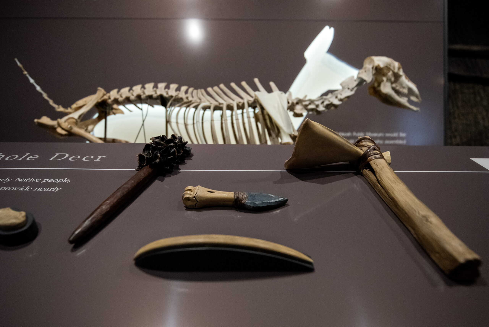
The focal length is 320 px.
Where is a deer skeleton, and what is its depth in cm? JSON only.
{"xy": [223, 100], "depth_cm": 125.8}
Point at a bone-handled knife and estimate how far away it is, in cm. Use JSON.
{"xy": [230, 199], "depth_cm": 52.5}
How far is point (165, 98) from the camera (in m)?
1.295
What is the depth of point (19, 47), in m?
1.498
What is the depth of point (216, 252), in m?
0.396
